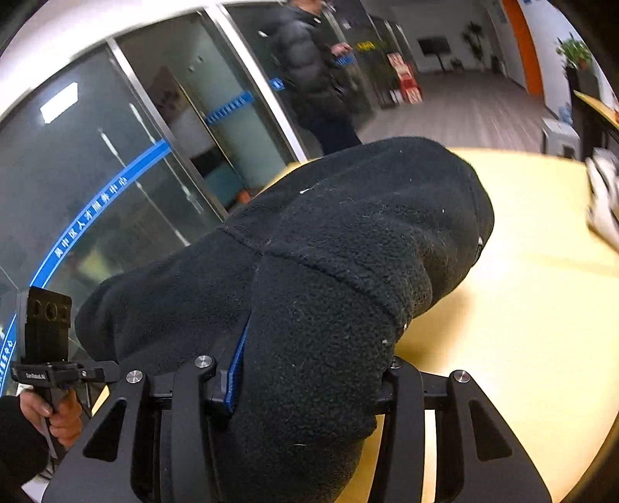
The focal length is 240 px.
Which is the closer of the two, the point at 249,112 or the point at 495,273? the point at 495,273
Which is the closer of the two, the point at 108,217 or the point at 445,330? the point at 445,330
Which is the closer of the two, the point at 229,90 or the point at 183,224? the point at 183,224
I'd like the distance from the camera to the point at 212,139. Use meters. around 2.45 m
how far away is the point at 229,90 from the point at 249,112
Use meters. around 0.34 m
